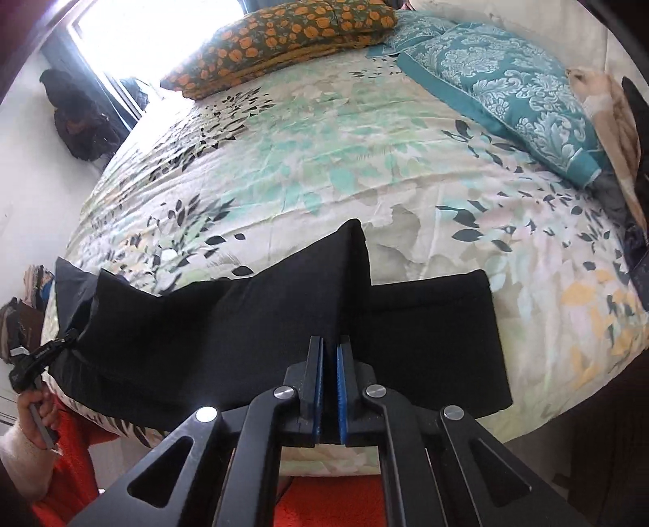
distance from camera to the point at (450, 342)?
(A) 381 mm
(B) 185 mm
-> (B)
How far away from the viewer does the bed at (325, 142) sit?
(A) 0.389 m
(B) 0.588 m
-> (A)
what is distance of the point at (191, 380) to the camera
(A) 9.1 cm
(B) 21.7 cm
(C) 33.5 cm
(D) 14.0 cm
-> (B)
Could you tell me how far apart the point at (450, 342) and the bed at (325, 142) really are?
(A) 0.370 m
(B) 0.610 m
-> (A)
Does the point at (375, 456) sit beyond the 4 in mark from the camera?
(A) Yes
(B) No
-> (A)
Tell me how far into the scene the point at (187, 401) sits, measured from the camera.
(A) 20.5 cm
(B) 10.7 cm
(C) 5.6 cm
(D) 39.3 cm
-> (A)
